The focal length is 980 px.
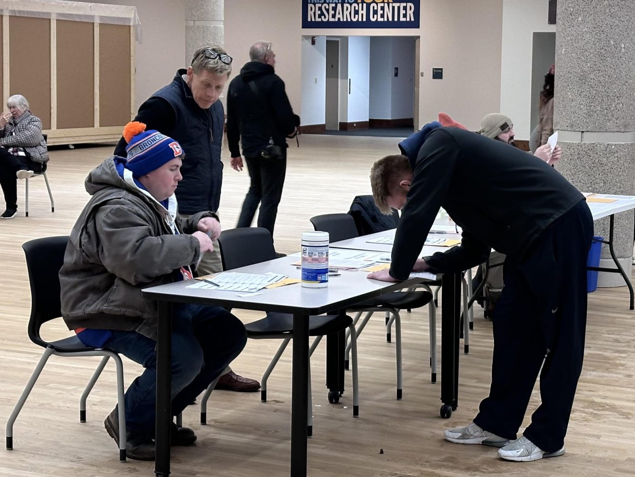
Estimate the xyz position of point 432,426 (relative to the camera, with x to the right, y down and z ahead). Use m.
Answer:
(0.49, 0.80, 4.15)

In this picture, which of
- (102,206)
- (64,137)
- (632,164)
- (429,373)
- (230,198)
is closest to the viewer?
(102,206)

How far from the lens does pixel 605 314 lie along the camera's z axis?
6.34 metres

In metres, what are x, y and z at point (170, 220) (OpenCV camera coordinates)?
(-0.55, -0.07, 3.68)

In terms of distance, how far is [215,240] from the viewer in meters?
4.06

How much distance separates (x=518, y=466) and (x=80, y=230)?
1843mm

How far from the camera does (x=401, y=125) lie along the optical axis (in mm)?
27136

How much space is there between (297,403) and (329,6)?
19.8 m

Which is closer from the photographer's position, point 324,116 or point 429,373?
point 429,373

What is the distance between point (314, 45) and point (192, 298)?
809 inches

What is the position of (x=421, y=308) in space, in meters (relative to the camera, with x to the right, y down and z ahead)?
(0.71, 0.47, 6.66)

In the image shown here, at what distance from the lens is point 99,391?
180 inches

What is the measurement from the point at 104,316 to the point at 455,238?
1.93 meters

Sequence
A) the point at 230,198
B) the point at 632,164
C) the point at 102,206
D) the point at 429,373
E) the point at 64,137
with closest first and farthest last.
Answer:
1. the point at 102,206
2. the point at 429,373
3. the point at 632,164
4. the point at 230,198
5. the point at 64,137

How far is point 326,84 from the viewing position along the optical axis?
80.8 ft

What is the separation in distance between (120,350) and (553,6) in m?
16.1

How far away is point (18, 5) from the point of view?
16.8 m

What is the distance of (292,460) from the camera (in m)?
3.31

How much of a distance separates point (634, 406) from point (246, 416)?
69.2 inches

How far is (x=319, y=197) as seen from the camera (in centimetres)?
1187

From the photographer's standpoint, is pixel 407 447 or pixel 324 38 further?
pixel 324 38

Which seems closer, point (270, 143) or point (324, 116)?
point (270, 143)

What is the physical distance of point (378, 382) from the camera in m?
4.81
